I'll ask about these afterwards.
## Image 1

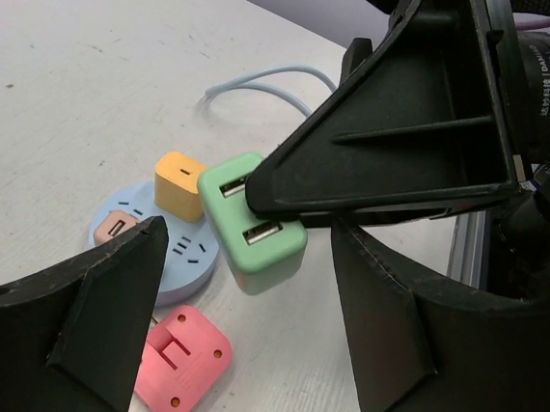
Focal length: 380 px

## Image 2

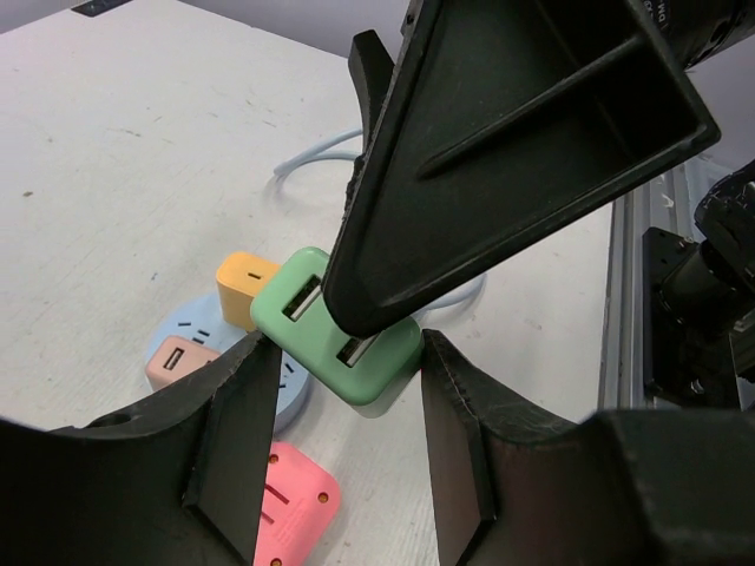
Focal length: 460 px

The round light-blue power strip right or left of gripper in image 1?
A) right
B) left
B

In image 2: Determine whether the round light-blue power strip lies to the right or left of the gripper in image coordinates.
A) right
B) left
B

